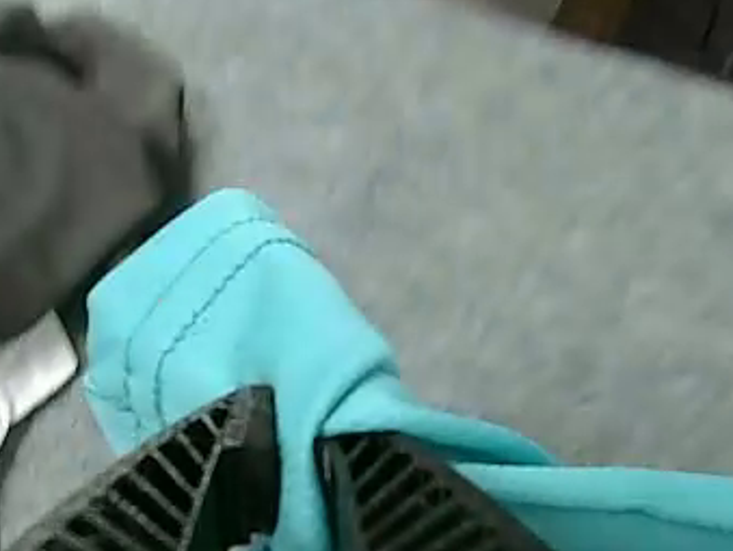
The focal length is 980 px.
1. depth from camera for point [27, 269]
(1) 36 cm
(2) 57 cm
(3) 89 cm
1
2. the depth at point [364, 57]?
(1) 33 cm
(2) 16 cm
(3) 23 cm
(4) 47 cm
4
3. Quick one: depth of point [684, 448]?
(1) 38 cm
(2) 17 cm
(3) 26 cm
1
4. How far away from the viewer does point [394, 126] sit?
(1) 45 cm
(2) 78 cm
1
